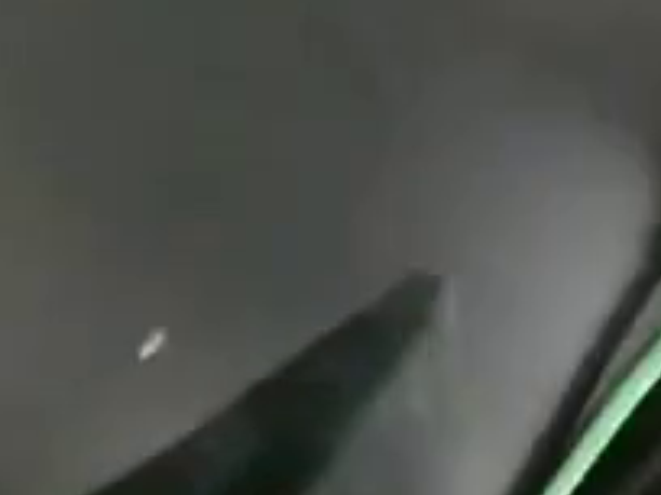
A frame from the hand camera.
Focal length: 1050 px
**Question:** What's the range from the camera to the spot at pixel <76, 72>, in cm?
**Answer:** 14.5

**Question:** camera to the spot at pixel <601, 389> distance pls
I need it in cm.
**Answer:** 20.3

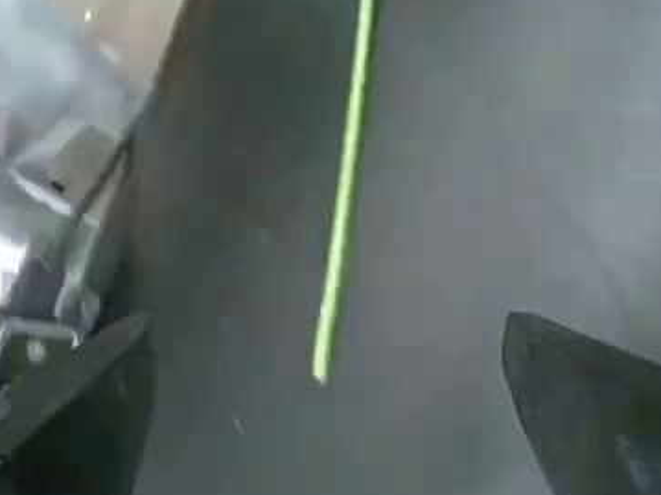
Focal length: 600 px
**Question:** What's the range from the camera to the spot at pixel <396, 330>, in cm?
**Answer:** 24.5

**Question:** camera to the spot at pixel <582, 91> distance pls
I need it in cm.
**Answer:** 23.5

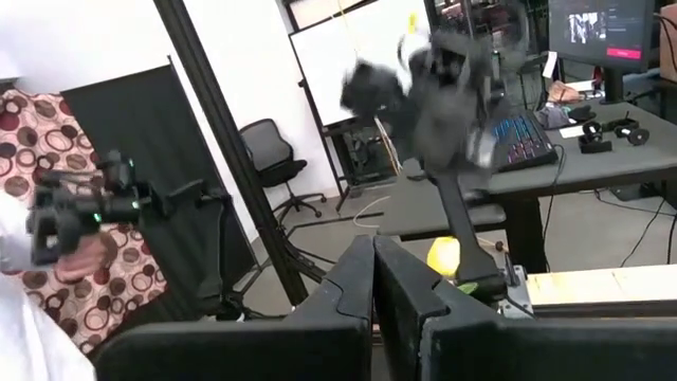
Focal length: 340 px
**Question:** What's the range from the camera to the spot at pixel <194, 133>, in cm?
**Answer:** 244.8

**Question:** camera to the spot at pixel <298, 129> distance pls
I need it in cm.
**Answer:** 348.7

